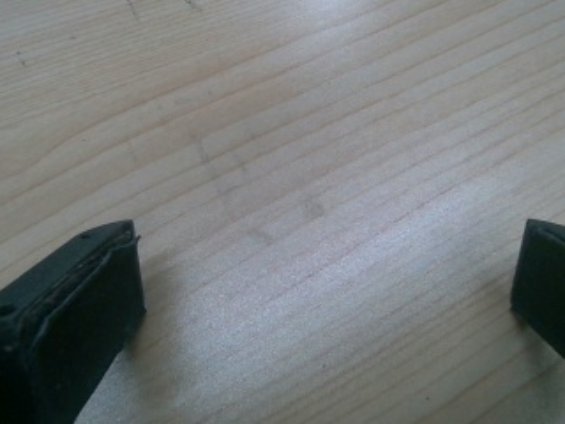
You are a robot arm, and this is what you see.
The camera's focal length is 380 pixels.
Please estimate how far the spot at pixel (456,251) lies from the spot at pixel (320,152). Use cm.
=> 4.8 centimeters
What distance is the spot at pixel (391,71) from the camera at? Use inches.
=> 5.2 inches
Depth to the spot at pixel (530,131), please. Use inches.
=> 4.8 inches
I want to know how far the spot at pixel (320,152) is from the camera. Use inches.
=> 4.6 inches
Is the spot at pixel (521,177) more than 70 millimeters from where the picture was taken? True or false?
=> true
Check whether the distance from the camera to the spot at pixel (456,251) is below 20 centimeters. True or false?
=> true
